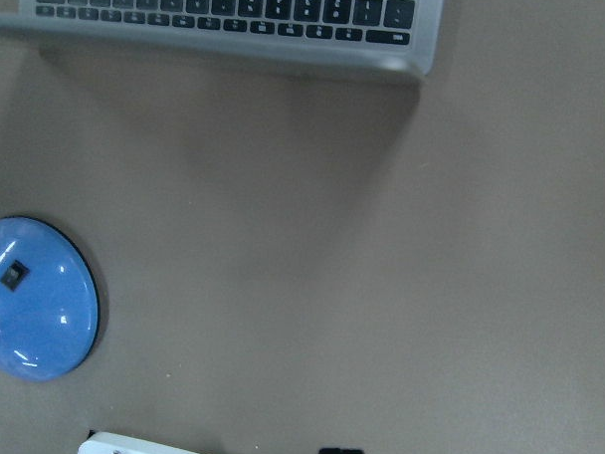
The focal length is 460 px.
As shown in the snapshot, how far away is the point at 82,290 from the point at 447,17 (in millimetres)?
328

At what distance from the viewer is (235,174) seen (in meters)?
0.328

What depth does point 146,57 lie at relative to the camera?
0.331 metres

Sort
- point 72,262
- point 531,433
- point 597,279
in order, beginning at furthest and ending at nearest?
point 72,262 → point 531,433 → point 597,279

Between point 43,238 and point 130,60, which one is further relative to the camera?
point 43,238

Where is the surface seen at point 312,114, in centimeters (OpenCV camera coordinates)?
(0.7, -7.5, 30.6)

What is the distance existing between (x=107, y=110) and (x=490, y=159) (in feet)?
0.897

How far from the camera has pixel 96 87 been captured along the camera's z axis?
0.345 metres

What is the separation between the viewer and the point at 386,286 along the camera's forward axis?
31.2 cm

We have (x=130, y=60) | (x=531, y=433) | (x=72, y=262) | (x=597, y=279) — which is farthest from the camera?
(x=72, y=262)

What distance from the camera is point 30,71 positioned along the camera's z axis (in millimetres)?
358

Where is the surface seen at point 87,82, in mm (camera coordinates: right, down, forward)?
(-163, -110, 347)

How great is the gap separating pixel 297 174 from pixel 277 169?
15 mm

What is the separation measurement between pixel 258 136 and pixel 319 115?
0.046 meters

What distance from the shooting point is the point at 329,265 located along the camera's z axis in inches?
12.59

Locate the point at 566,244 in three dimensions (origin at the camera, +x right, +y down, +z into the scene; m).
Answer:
(0.160, 0.011, 0.279)

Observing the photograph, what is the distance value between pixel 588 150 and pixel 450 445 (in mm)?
211

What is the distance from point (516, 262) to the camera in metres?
0.288

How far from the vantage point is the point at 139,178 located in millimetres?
348

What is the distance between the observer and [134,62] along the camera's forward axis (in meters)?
0.334

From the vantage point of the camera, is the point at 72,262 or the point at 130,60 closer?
the point at 130,60

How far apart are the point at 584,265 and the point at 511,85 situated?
117 millimetres
